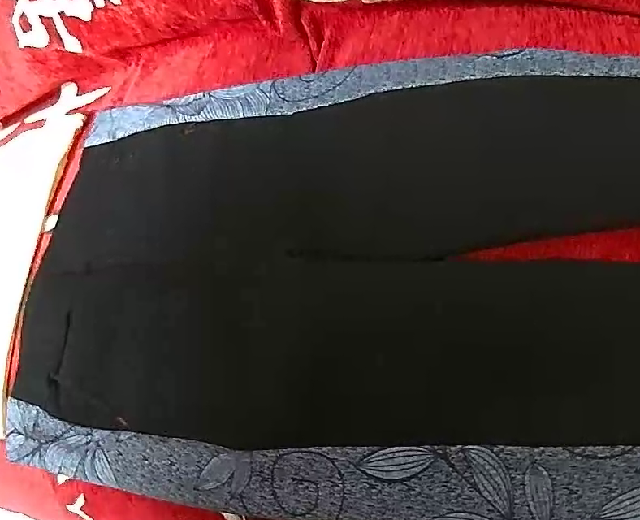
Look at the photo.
How far do you reckon the surface at <604, 77> is from the surface at <550, 405>? [centimetres] Answer: approx. 26.1 cm
The surface at <590, 92> and the surface at <45, 444>: distance? [centimetres] Answer: approx. 51.0 cm
How far does the surface at <550, 405> lie from the point of view of this shot? [centimetres] Answer: approx. 25.4 cm
Roughly how much farther back than the surface at <637, 231> is the surface at <215, 23>? [centimetres] Answer: approx. 21.0 cm
If I drew a straight line from the surface at <215, 23> to the surface at <485, 156>, how long would it be? [centimetres] Answer: approx. 33.1 cm
